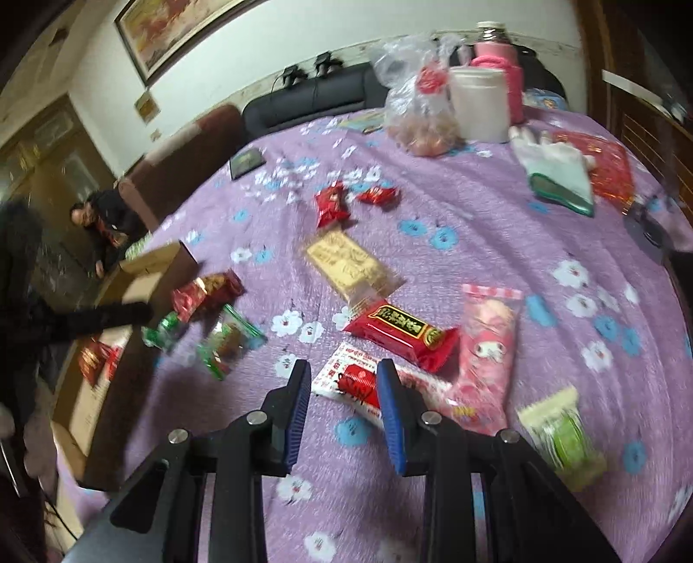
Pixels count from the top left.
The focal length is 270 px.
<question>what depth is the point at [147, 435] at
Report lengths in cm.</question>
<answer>16.4</answer>
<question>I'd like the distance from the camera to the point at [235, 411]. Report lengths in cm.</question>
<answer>15.9</answer>
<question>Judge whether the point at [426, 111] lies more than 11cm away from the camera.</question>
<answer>Yep</answer>
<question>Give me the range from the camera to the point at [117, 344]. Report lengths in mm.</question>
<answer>233</answer>
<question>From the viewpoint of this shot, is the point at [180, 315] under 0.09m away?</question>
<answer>Nope</answer>
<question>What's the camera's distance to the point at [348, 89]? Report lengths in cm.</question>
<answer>105.0</answer>
